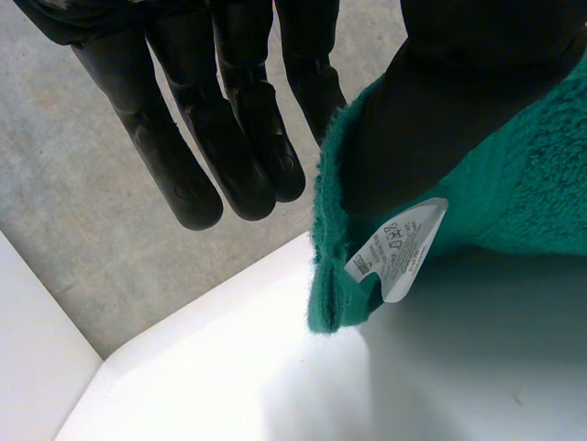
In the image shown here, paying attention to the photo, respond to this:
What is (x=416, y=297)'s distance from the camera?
28.9 centimetres

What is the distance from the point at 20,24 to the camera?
555 millimetres

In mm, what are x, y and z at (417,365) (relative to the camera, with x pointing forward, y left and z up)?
(224, -77, -89)

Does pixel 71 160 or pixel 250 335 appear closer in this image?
pixel 250 335

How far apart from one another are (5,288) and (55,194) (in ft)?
0.538

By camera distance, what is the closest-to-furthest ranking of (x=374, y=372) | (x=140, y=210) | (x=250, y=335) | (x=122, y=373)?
(x=374, y=372) → (x=250, y=335) → (x=122, y=373) → (x=140, y=210)

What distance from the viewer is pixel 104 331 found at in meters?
0.641

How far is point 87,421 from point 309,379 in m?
0.334

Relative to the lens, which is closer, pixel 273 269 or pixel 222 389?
pixel 222 389

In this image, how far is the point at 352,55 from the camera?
0.660m

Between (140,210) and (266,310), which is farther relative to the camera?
(140,210)

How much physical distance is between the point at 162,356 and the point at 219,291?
155mm

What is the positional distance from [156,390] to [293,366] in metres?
0.200

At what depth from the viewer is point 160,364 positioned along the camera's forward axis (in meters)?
0.470

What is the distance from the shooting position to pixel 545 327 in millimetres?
197

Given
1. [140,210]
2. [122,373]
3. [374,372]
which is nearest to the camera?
[374,372]

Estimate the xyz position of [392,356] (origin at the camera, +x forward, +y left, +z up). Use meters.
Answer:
(0.244, -0.067, -0.091)

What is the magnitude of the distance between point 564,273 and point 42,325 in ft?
2.136

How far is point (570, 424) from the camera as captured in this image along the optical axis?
0.150 metres

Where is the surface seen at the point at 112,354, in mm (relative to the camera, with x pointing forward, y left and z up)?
(635, 323, -232)

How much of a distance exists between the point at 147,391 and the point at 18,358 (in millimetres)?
197

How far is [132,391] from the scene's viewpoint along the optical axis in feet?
1.439

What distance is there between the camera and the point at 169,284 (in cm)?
65.2
